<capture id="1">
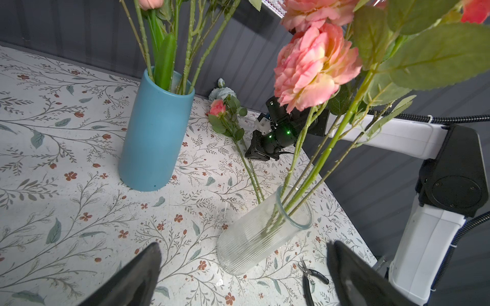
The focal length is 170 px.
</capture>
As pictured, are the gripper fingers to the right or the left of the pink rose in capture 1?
left
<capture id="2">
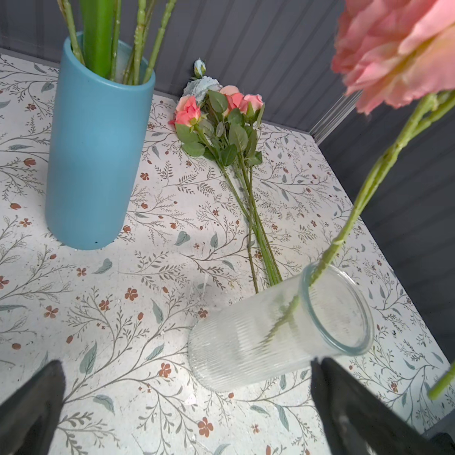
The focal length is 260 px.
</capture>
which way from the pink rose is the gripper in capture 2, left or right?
left
